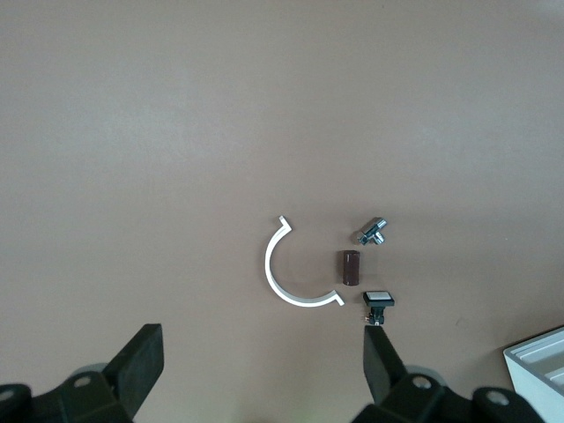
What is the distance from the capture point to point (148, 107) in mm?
586

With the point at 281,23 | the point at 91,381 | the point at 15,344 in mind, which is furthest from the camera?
the point at 15,344

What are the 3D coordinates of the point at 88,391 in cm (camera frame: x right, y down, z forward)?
(-6.0, 5.4, 10.3)

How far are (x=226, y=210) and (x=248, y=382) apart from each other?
344mm

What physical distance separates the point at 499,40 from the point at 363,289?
0.511 metres

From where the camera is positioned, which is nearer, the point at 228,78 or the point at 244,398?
the point at 228,78

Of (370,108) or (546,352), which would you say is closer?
(370,108)

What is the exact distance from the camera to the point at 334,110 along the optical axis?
0.604 m

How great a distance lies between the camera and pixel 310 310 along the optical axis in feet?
2.147

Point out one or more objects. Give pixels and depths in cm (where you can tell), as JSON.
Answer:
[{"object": "white rectangular cap", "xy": [378, 300], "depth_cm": 62.8}, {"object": "thin white half-ring", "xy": [269, 263]}, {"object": "shiny metal fitting", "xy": [373, 232], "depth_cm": 61.8}, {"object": "short brown ribbed cylinder", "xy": [352, 267], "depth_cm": 62.1}]

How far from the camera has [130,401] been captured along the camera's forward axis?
12.4cm

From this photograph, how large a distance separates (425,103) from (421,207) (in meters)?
0.188

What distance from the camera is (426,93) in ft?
1.994

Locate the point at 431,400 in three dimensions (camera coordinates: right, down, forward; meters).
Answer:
(0.042, 0.054, 0.098)

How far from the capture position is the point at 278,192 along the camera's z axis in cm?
61.9

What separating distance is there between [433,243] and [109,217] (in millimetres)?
600

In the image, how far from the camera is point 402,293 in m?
0.659

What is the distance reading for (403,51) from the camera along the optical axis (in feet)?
1.953
